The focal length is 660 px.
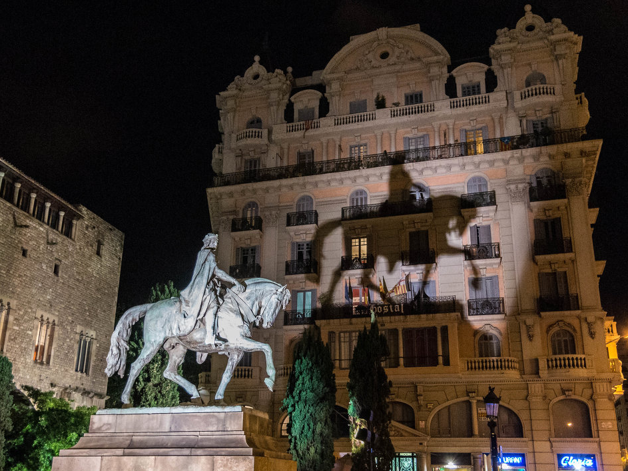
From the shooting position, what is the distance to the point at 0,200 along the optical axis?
34.2 meters

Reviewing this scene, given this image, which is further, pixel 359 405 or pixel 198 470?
pixel 359 405

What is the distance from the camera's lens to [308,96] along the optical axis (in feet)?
139

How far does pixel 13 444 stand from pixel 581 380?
2603cm

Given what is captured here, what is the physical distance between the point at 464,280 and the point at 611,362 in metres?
9.81

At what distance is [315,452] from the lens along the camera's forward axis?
74.2 ft

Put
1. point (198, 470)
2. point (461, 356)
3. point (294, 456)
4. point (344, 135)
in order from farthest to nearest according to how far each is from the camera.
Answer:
1. point (344, 135)
2. point (461, 356)
3. point (294, 456)
4. point (198, 470)

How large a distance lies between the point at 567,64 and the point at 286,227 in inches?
736

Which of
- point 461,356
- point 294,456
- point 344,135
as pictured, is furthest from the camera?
point 344,135

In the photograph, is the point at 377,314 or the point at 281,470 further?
the point at 377,314

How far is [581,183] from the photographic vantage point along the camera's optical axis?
1389 inches

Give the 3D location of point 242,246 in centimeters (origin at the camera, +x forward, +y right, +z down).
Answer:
(3975, -434, 64)

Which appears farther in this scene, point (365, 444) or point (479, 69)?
point (479, 69)

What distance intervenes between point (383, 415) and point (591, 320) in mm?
13490

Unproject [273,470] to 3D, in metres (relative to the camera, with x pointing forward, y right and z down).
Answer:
(12.14, -0.75, 4.32)

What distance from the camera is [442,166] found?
37.0m

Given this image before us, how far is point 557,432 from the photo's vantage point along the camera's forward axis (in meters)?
32.0

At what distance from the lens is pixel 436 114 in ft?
126

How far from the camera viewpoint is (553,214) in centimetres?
3535

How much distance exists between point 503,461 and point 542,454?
1964 mm

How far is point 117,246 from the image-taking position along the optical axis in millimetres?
45931

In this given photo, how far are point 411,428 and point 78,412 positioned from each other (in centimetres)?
1611

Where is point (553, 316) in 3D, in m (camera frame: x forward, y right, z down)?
(33.19, 12.05, 4.06)
